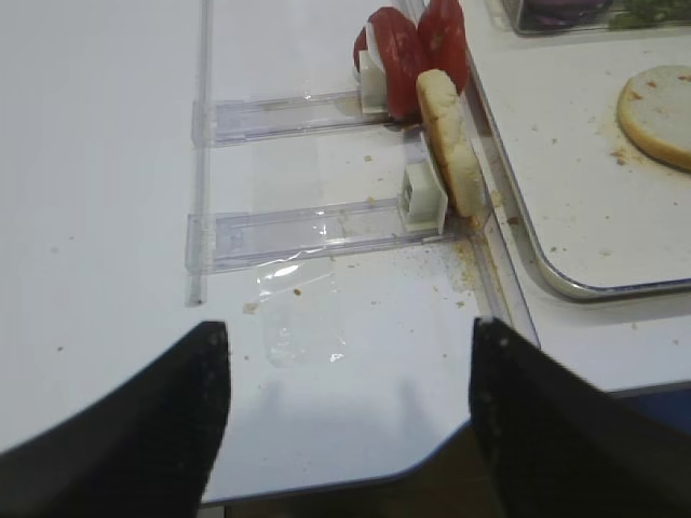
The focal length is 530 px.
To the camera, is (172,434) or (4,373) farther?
(4,373)

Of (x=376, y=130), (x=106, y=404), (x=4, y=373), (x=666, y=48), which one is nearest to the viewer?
(x=106, y=404)

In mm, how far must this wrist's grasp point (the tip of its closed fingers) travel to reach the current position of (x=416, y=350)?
172

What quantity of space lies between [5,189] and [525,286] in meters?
0.34

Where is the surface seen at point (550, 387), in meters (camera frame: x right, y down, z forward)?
(0.032, 0.025, 0.085)

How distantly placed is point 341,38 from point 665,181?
0.26 meters

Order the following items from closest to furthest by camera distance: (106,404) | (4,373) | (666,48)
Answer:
(106,404) < (4,373) < (666,48)

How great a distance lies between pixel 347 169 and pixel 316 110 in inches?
2.37

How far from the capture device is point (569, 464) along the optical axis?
73 mm

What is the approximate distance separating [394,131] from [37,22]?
327 mm

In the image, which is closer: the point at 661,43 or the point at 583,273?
the point at 583,273

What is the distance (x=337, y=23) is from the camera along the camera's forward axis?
44.1cm

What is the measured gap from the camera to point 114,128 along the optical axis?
38.2 centimetres

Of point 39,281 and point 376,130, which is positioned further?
point 376,130

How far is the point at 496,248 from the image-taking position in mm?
318

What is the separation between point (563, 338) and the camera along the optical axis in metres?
0.29

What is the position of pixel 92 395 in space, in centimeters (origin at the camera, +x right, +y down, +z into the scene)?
(-13.3, 8.4, 27.8)

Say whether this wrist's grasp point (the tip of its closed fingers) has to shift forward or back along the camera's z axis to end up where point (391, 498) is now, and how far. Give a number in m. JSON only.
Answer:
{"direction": "forward", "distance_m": 0.128}

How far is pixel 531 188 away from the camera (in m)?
0.34

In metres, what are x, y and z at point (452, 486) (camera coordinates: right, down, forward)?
(0.050, 0.118, 0.250)

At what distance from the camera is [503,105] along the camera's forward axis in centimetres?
38.0

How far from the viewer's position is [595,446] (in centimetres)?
6.8

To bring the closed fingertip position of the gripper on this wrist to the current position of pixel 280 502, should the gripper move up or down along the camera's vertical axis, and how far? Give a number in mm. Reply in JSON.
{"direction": "down", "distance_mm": 99}

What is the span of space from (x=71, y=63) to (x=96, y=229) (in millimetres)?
170

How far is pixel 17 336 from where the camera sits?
0.976 feet

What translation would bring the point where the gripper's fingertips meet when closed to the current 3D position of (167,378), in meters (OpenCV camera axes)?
(-0.031, -0.004, -0.032)

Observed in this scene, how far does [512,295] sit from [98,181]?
0.899ft
